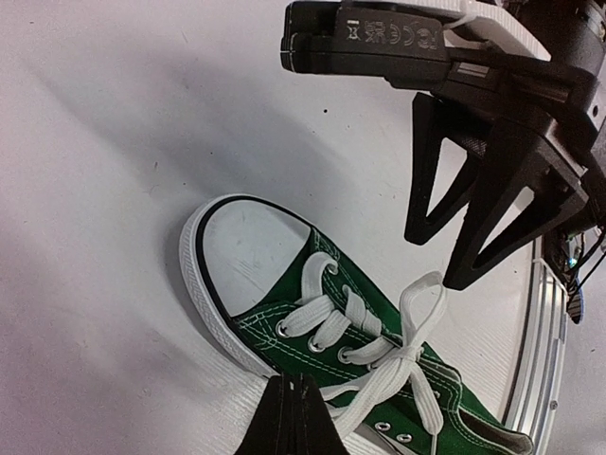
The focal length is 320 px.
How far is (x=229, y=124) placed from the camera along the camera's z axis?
23.9 centimetres

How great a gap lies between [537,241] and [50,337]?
1.707ft

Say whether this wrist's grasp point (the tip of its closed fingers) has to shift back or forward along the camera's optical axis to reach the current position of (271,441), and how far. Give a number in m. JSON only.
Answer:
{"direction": "back", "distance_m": 0.035}

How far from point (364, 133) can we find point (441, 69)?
213 mm

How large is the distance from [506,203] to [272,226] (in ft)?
0.373

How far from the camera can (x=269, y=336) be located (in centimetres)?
14.8

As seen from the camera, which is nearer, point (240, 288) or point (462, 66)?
point (462, 66)

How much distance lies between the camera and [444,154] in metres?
0.342

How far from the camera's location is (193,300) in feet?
0.527

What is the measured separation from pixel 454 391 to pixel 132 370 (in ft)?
0.567

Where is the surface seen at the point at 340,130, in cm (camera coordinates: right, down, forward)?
(4.2, -8.3, 28.5)

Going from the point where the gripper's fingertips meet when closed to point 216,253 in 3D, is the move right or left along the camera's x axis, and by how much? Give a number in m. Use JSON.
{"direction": "left", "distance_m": 0.038}

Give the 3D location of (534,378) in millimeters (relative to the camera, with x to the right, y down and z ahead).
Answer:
(255, 167, 249)

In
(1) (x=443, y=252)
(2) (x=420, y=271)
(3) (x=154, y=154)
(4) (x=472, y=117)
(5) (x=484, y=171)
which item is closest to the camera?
(5) (x=484, y=171)

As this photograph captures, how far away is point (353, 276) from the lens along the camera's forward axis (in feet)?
0.615

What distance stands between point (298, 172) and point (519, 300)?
0.951 feet

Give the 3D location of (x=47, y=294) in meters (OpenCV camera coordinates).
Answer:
(-0.140, 0.041, 0.143)

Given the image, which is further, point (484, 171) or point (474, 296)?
point (474, 296)

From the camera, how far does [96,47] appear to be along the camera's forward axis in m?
0.219

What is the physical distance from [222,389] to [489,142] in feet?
0.588

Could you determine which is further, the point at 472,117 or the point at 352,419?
the point at 472,117

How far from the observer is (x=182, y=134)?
0.219m

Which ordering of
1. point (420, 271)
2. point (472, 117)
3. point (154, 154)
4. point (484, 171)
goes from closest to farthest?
point (484, 171) < point (472, 117) < point (154, 154) < point (420, 271)

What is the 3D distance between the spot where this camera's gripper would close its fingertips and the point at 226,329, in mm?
67

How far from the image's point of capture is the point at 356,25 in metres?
0.079

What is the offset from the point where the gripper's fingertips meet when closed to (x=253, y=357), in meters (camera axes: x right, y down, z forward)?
(-0.022, 0.018, 0.060)

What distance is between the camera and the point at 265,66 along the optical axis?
0.284 m
